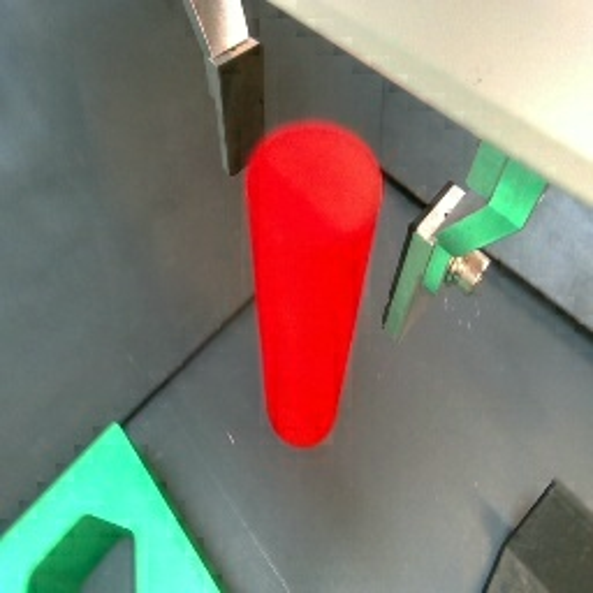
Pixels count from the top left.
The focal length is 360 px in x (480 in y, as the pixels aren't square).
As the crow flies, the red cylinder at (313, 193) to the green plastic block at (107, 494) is 5.9 in.
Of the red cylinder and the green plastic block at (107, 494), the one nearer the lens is the red cylinder.
